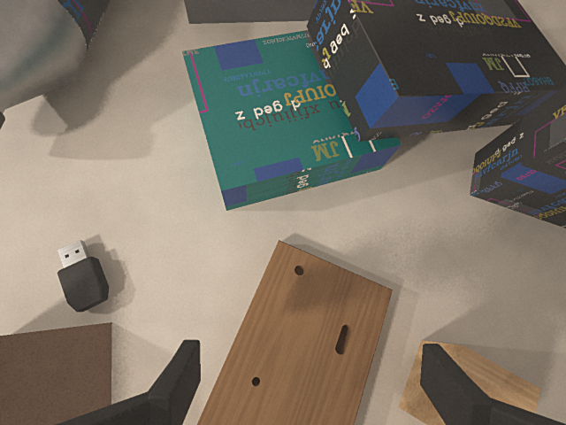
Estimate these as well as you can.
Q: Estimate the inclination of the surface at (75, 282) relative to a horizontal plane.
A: 0°
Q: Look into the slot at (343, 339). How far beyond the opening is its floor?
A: 0.8cm
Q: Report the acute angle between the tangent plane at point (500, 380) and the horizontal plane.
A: 0°
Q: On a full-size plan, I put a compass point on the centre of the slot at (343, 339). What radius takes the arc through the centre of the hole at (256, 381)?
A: 4.8cm
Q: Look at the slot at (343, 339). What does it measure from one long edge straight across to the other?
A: 0.6cm
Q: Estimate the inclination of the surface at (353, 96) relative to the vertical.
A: 14°
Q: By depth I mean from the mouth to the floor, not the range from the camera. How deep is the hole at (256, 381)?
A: 0.5cm
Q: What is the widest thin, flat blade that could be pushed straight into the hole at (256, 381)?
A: 0.4cm
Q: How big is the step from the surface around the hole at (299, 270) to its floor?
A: 0.5cm
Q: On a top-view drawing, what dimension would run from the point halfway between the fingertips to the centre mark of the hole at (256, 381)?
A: 2.4cm
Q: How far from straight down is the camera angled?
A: 20°
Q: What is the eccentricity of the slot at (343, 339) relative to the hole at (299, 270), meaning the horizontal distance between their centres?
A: 4.1cm
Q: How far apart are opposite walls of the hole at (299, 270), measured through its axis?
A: 0.6cm
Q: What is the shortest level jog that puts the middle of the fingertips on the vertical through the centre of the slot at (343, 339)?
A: 2.6cm
